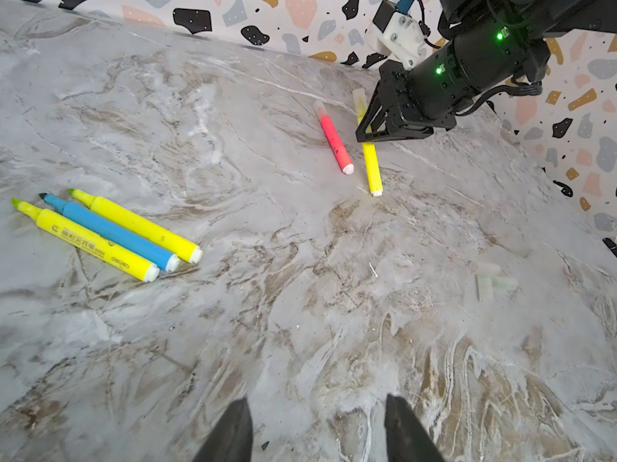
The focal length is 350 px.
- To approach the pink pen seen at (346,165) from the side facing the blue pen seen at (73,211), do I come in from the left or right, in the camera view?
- Left
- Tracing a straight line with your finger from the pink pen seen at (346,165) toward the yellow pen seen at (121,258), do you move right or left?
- Left
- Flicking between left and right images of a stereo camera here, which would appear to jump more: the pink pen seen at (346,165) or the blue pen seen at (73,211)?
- The blue pen
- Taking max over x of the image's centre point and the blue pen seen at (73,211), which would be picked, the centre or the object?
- The centre
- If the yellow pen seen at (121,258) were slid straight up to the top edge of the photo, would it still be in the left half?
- Yes
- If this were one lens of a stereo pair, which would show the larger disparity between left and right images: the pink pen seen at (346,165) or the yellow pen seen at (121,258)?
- The yellow pen
